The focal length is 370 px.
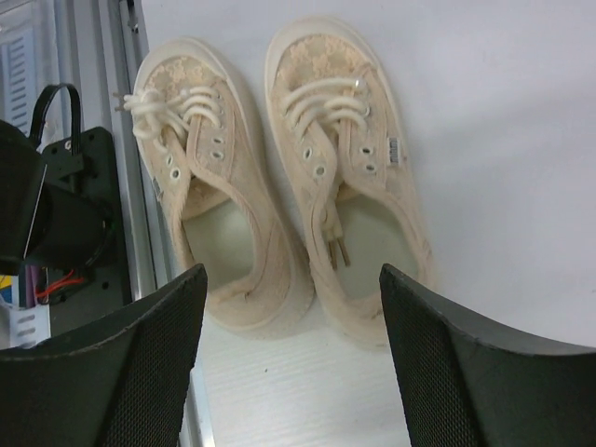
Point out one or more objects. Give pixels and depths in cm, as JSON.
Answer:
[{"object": "metal rail", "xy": [131, 234], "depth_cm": 30.8}, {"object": "beige sneakers", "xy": [349, 186], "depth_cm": 21.3}]

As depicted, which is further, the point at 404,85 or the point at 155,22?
the point at 155,22

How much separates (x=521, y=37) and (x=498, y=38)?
0.02 m

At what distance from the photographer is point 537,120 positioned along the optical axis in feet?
0.87

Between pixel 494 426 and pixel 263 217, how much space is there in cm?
16.6

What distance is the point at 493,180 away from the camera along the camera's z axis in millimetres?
261

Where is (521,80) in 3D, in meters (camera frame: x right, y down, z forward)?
(0.171, -0.109, 0.274)

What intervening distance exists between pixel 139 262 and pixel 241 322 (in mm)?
128

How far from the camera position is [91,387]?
0.221 ft

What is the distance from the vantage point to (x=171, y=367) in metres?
0.11

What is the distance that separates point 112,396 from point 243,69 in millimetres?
309

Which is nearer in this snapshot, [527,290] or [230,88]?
[527,290]

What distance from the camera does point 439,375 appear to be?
8.9cm

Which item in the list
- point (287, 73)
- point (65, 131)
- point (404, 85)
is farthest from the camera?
point (65, 131)

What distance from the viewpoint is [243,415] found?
0.26m

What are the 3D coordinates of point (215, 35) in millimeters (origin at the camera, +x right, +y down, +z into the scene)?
(-77, -180, 345)

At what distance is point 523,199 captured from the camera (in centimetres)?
25.3

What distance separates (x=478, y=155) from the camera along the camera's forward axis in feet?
0.88
